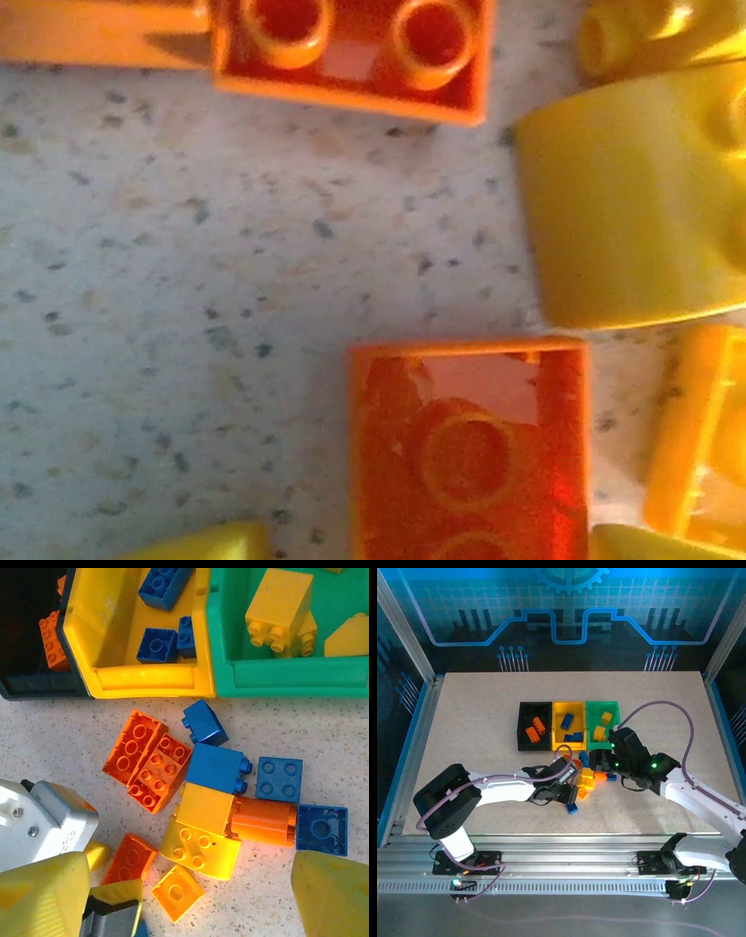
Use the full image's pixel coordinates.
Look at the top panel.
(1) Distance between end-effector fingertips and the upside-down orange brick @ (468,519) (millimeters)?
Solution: Approx. 9 millimeters
